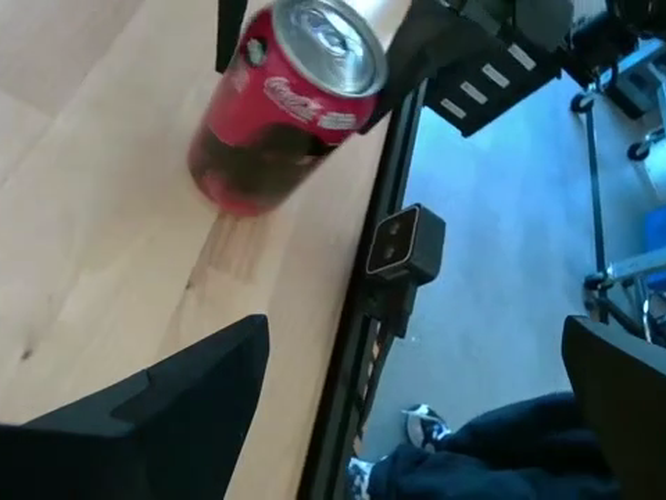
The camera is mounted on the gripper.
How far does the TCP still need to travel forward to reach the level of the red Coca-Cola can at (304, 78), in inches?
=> 3.7 inches from the fingertips.
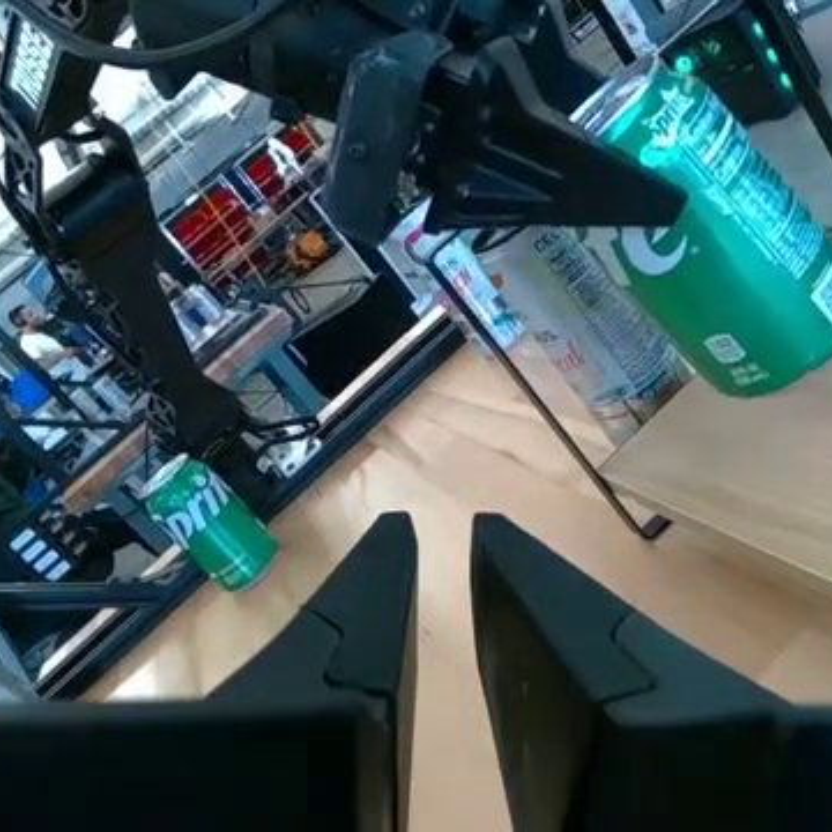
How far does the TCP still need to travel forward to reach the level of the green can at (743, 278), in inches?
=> 6.3 inches from the fingertips.
